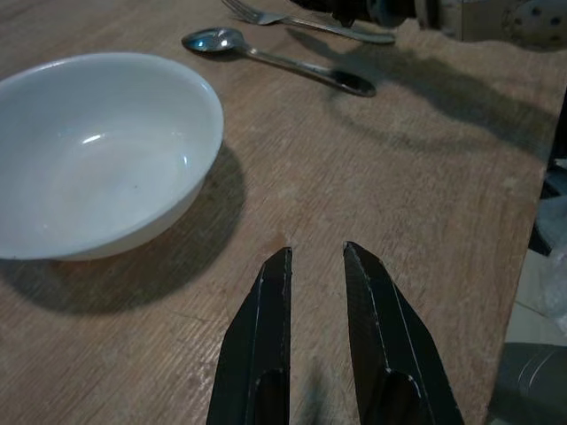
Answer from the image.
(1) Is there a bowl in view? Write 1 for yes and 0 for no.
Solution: 1
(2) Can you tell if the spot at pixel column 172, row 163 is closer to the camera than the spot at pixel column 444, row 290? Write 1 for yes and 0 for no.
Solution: 0
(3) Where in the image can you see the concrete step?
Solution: I can't answer that: there isn't a concrete step in the photo.
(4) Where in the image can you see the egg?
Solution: I can't spot any egg.
